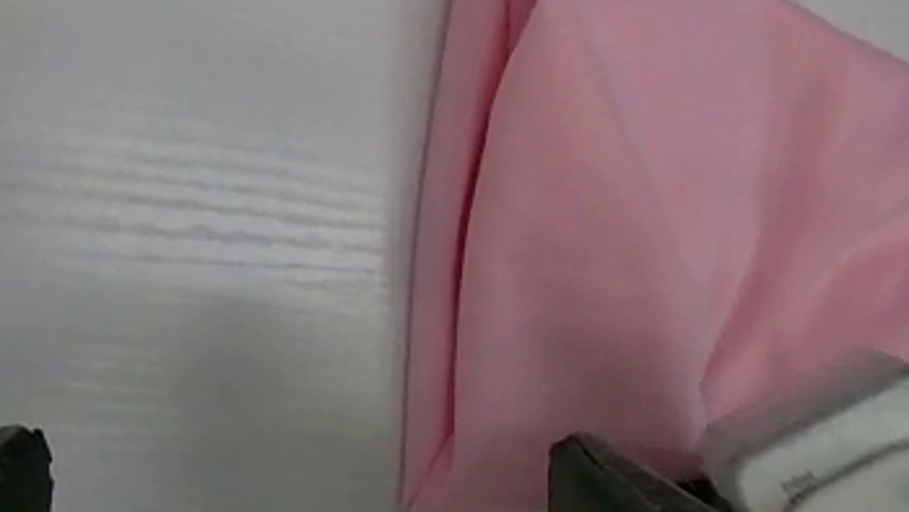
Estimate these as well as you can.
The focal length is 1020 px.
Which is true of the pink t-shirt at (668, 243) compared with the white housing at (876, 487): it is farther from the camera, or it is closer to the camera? farther
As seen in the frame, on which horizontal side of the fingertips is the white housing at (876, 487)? right
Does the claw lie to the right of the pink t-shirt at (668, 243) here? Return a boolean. false
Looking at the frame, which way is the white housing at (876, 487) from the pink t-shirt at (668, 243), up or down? down
